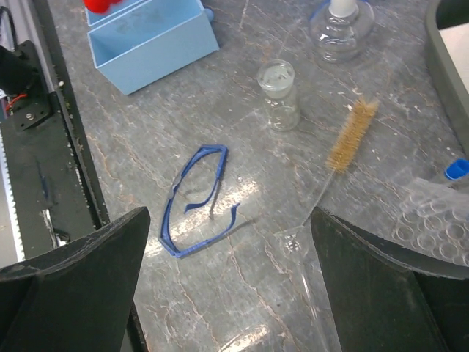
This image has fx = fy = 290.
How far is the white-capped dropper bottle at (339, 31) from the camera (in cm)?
33.8
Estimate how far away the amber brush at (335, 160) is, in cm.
33.1
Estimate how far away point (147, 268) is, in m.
0.36
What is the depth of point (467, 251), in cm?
26.4
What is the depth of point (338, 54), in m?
0.36
